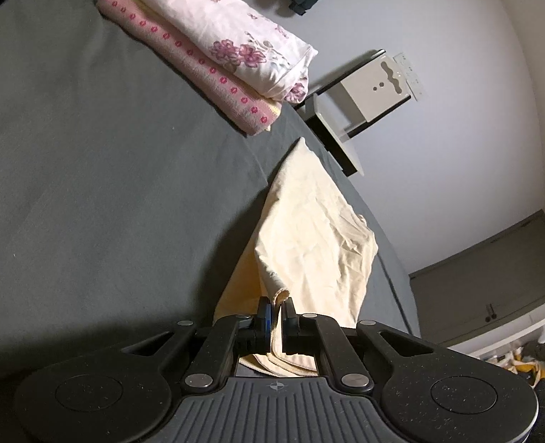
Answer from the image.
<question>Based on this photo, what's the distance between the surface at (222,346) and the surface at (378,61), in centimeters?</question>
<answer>Approximately 166.4 cm.</answer>
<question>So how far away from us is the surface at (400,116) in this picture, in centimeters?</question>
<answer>Around 152.9 cm.</answer>
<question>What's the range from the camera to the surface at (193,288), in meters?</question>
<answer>Somewhere near 0.173 m.</answer>
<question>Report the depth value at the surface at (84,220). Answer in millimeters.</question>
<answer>That's 128 mm.</answer>
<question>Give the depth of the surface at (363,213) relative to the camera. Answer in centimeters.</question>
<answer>It's roughly 61.2 cm from the lens.</answer>
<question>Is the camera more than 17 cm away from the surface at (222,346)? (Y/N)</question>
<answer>N</answer>
